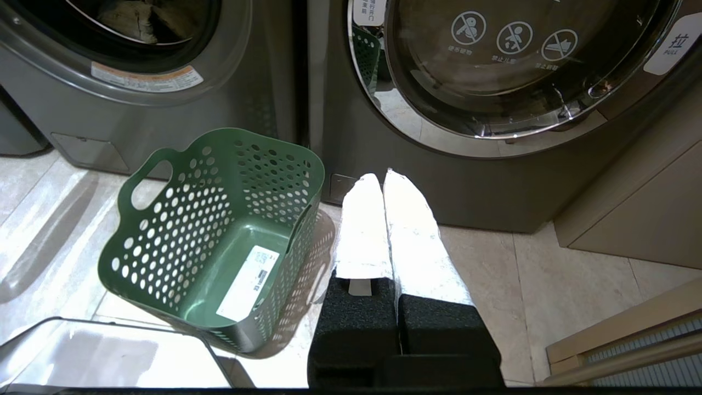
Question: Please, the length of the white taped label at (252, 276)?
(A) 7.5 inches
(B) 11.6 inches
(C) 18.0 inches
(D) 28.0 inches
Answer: (A)

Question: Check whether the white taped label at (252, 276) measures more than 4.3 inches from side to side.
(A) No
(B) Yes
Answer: (A)

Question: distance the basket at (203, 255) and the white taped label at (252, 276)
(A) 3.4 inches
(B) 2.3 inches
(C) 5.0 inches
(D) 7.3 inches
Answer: (C)

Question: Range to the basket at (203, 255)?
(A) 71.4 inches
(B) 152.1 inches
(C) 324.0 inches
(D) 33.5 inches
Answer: (D)

